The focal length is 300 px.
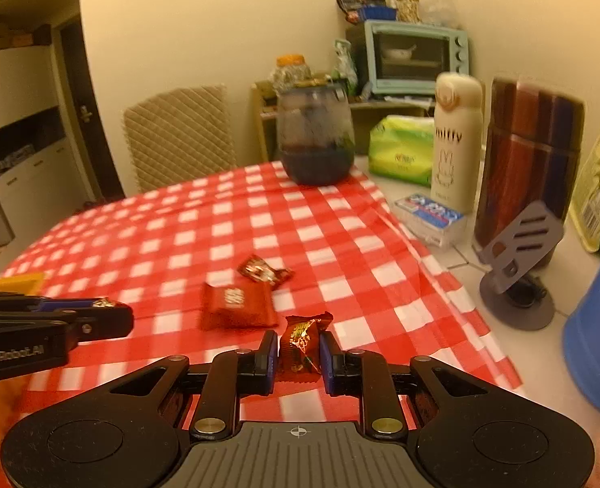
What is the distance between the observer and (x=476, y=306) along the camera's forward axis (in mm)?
237

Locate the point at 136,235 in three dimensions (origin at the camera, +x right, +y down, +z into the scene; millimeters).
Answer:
(-258, -17, 431)

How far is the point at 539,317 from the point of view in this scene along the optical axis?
0.21 metres

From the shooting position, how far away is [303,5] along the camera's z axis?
1031 mm

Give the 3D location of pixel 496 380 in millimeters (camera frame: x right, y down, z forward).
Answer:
(149, 100, 175)

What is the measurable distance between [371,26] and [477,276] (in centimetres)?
101.0

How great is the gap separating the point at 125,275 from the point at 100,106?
1.26 m

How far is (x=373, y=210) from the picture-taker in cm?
38.6

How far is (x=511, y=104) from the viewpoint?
0.728 feet

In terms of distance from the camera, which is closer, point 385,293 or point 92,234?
point 385,293

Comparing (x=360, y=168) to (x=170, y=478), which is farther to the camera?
(x=360, y=168)

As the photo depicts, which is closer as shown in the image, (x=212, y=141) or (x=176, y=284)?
(x=176, y=284)

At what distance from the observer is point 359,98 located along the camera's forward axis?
1.04m

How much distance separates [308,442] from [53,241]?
68.3 cm

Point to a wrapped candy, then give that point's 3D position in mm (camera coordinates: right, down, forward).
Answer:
[301, 342], at (0, 44, 130)

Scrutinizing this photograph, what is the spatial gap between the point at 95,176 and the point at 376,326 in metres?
3.48

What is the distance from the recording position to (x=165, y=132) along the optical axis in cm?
103.9

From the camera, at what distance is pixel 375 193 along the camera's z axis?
17.28 inches
